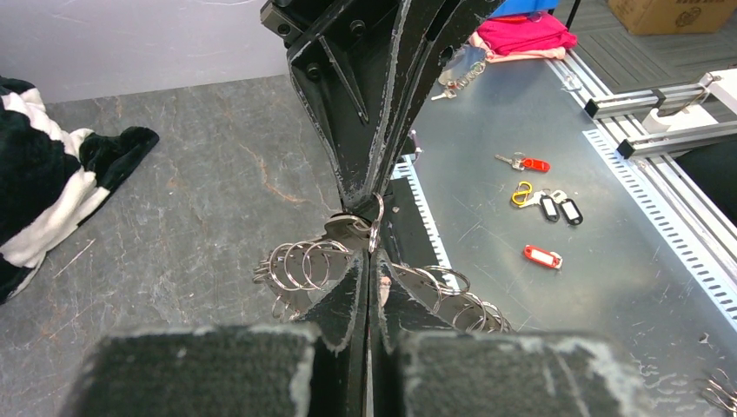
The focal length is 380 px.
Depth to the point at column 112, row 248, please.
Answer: The camera depth at the point at column 112, row 248 is 541 mm.
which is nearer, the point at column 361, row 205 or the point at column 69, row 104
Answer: Between the point at column 361, row 205 and the point at column 69, row 104, the lens is nearest to the point at column 361, row 205.
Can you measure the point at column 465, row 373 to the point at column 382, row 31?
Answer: The point at column 465, row 373 and the point at column 382, row 31 sit about 165 mm from each other.
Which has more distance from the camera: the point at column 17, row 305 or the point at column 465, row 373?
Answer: Of the point at column 465, row 373 and the point at column 17, row 305, the one farther from the camera is the point at column 17, row 305.
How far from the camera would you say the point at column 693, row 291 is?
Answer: The image puts the point at column 693, row 291 at a depth of 516 mm.
